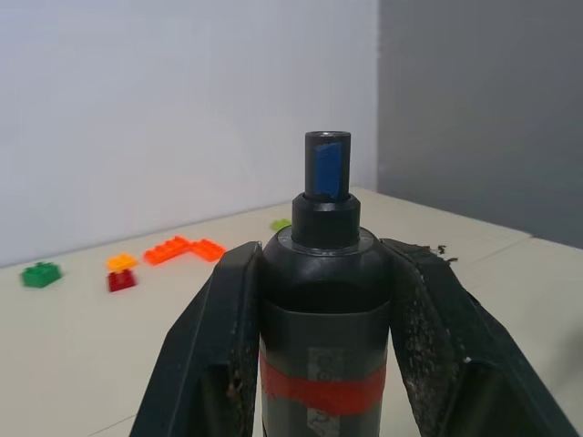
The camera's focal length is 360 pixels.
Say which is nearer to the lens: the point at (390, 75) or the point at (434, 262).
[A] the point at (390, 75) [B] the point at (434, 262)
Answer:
B
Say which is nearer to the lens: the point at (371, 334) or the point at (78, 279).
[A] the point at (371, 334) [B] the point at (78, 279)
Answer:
A
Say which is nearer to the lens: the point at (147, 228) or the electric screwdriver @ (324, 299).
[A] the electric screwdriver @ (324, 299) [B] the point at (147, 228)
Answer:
A
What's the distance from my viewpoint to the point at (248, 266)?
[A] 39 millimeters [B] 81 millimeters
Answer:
B
